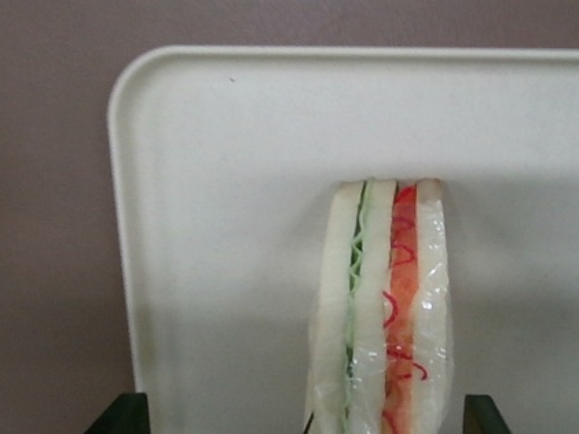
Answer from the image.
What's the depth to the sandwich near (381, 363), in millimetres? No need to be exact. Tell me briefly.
Around 177 millimetres.

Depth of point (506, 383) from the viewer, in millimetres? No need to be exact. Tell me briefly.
Its depth is about 250 millimetres.

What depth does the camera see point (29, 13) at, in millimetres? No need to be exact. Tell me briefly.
255 millimetres from the camera.

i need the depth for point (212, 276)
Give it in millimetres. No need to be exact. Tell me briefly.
Close to 266 millimetres.

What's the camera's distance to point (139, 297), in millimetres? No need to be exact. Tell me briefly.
Around 271 millimetres.

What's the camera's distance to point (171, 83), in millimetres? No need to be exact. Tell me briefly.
247 millimetres.

